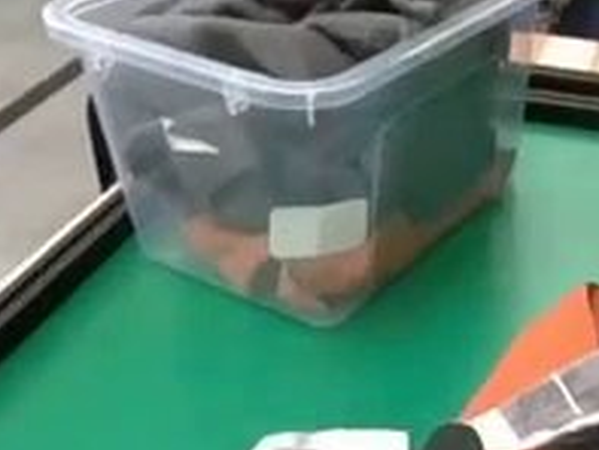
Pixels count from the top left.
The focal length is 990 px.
In the depth comparison of pixel (509, 101) and pixel (570, 104), the closer one is pixel (509, 101).
In the depth comparison of pixel (232, 114) and pixel (570, 174), the closer one is pixel (232, 114).
A straight line from pixel (104, 354) to pixel (232, 114) would be 15cm long.
Pixel (250, 360) and pixel (570, 174) sit about 28cm from each other.
